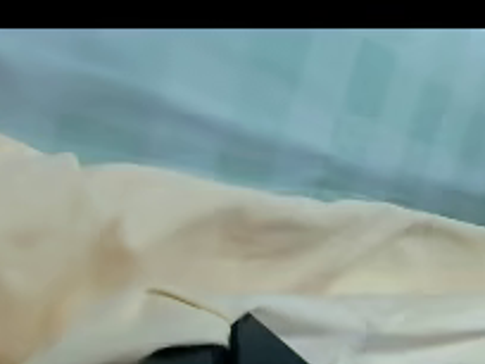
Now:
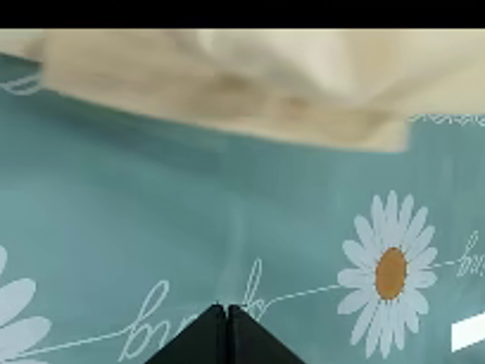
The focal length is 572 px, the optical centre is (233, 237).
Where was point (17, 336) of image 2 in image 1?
out of view
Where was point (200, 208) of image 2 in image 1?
out of view
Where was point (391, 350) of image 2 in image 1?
out of view
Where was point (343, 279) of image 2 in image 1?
out of view
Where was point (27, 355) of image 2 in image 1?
out of view
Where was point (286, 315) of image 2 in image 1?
out of view
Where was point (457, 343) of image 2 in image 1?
out of view
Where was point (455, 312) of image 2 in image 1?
out of view
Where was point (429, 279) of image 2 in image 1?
out of view
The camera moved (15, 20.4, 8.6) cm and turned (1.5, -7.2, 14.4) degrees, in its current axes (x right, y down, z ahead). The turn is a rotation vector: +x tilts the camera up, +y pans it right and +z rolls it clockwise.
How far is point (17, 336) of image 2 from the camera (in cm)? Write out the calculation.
In image 1: out of view, so can't triangulate
Depth by eye ≈ 24.4 cm
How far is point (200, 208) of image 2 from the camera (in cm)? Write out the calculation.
In image 1: out of view, so can't triangulate
Depth by eye ≈ 29.9 cm
